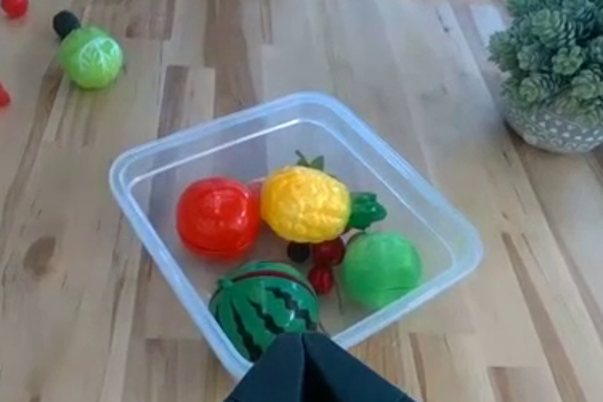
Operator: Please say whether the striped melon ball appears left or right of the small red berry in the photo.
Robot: Right
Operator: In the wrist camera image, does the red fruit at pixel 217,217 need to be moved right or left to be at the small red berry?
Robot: Left
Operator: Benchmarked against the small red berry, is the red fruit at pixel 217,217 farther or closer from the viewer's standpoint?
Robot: Closer
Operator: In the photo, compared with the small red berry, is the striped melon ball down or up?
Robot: Down
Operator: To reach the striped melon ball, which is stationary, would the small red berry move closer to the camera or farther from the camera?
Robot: Closer
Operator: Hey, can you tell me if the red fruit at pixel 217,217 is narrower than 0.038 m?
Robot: No
